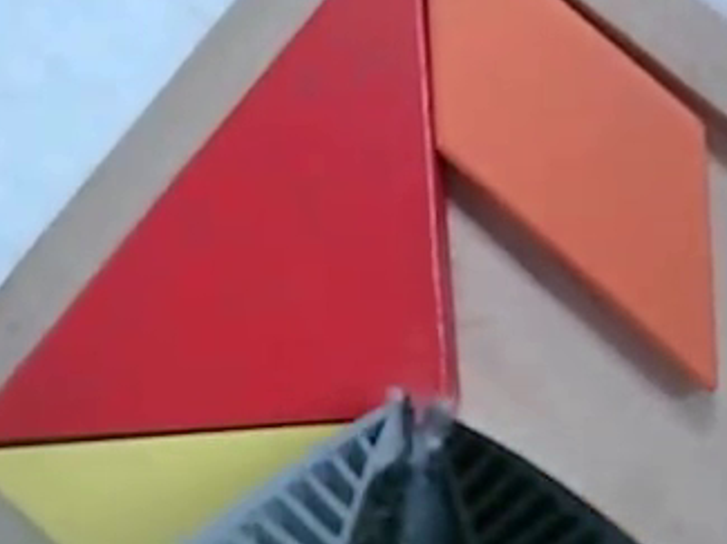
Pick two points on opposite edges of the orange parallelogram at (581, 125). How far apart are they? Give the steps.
Actual span ≈ 2.3 cm
Edges: (506, 210), (636, 65)
Span in pixels = √((636 − 506)² + (210 − 65)²) = 195 px
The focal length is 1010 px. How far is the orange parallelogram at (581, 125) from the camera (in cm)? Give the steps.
Depth = focal length × actual span ÷ span in pixels = 1010 × 2.3 ÷ 195 = 11.9 cm
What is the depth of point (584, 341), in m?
0.13
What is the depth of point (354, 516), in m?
0.11
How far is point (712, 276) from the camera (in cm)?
12.6
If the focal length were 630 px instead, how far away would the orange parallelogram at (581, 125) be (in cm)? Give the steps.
Depth = focal length × actual span ÷ span in pixels = 630 × 2.3 ÷ 195 = 7.4 cm
